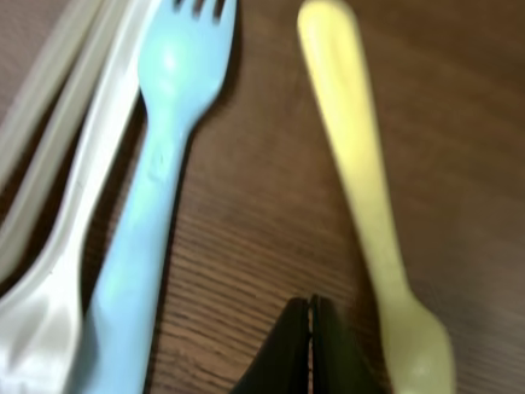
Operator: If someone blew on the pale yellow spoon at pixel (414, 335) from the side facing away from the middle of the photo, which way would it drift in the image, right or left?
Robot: left
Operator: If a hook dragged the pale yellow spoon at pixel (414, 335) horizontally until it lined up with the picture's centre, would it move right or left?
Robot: left
